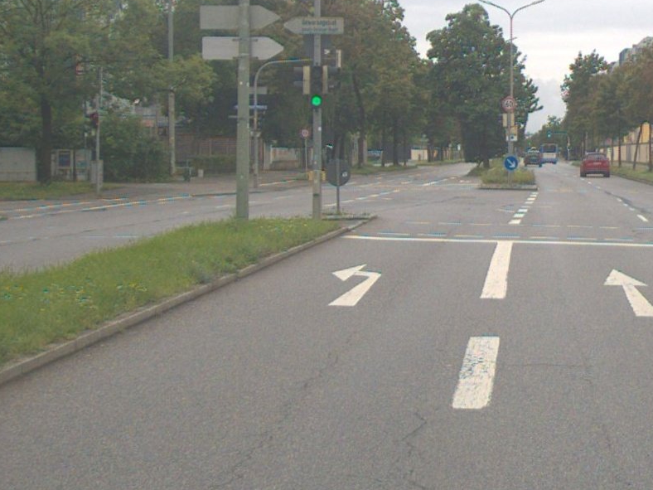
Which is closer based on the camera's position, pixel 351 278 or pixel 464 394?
pixel 464 394

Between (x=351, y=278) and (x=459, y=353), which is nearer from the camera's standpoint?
(x=459, y=353)

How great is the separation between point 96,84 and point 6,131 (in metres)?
13.6

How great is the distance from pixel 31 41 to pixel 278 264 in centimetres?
4265

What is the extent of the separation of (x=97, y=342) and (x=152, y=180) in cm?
5918

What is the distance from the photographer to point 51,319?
1040 centimetres

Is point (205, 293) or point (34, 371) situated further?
point (205, 293)

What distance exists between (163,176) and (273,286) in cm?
5568

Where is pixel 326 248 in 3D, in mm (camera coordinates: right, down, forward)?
(8, 41, 21269)

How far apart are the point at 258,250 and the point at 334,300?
365cm

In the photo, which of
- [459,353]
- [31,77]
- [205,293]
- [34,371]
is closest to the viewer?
[34,371]

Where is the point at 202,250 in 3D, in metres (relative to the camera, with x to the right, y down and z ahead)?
(-1.44, 0.06, 16.11)

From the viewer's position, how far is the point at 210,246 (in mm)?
16850

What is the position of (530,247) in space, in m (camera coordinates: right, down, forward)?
(3.29, 0.05, 21.49)

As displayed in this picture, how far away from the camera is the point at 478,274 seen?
16.8 metres

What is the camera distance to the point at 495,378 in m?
9.12

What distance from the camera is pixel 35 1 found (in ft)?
203

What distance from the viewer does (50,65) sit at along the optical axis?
186 ft

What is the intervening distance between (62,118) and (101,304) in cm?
5437

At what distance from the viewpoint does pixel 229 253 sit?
1618cm

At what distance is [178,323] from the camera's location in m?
12.0

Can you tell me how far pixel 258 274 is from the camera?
1661 centimetres

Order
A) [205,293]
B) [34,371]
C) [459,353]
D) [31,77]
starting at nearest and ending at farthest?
[34,371]
[459,353]
[205,293]
[31,77]
